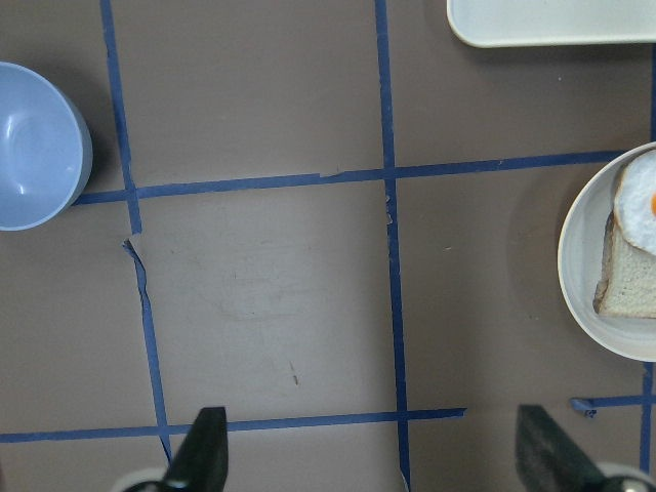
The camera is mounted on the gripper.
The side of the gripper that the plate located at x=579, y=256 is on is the right.
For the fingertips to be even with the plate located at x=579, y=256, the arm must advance 28 centimetres.
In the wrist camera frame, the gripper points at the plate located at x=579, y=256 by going up.
